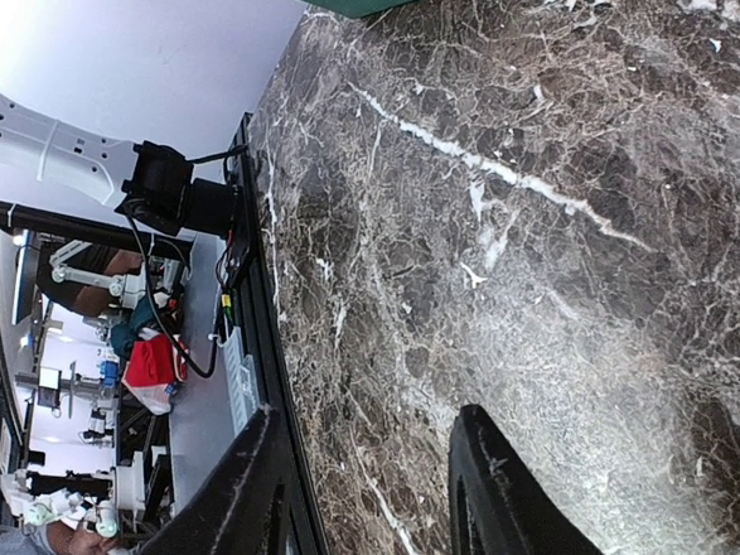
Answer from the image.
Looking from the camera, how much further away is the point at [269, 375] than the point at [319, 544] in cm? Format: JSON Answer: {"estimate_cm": 11.1}
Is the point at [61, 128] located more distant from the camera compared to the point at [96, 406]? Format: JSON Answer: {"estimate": false}
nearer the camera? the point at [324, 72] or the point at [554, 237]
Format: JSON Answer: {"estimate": "point at [554, 237]"}
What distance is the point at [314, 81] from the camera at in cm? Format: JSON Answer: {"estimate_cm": 39.8}
